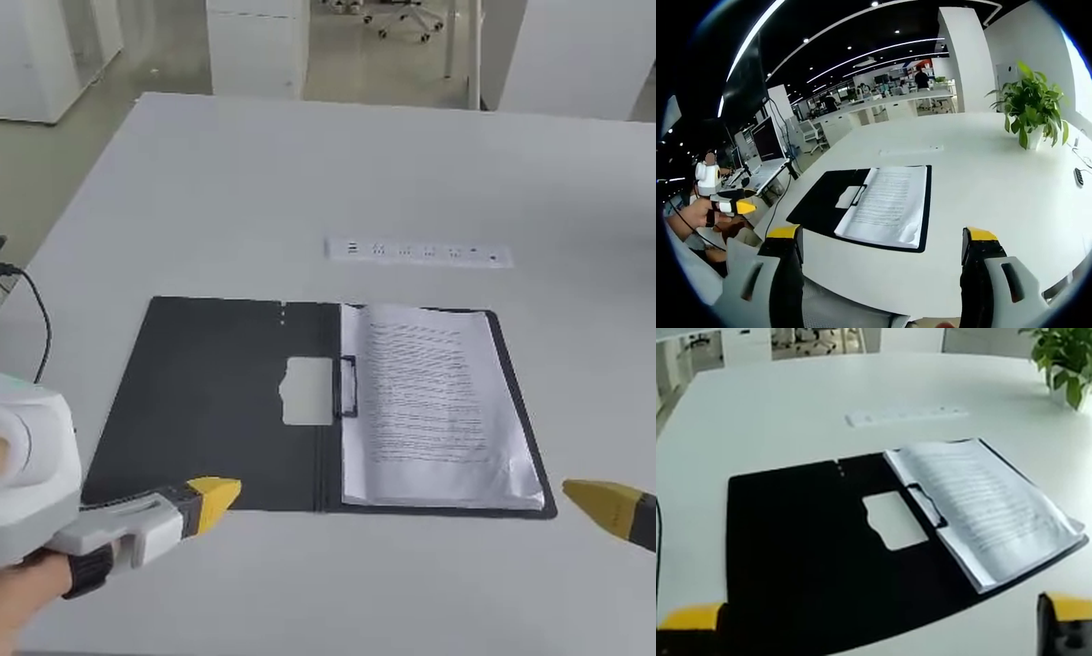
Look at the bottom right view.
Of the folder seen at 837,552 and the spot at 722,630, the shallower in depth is the spot at 722,630.
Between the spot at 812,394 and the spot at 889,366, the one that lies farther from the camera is the spot at 889,366.
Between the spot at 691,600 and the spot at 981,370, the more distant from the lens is the spot at 981,370.
